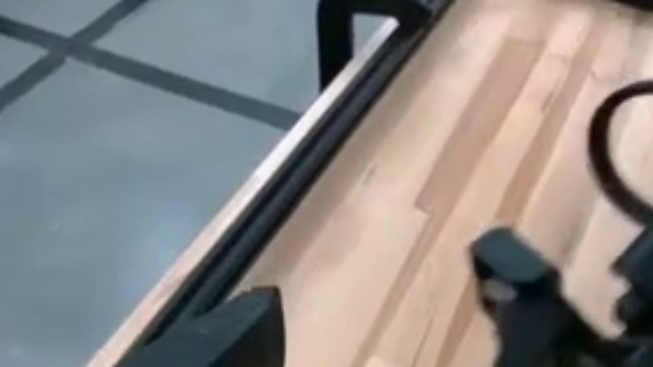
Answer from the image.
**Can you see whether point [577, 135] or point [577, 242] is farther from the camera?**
point [577, 135]

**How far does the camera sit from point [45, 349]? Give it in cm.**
149.5

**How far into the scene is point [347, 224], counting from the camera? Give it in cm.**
50.6

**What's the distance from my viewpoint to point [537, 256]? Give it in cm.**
28.1

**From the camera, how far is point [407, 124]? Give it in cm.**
57.4

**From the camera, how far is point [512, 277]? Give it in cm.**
27.6

